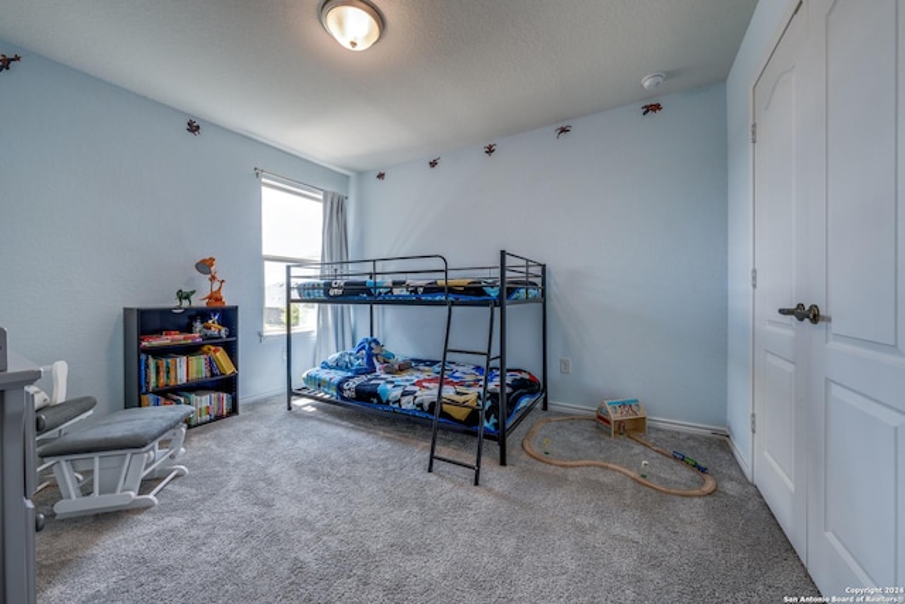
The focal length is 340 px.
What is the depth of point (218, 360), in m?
2.94
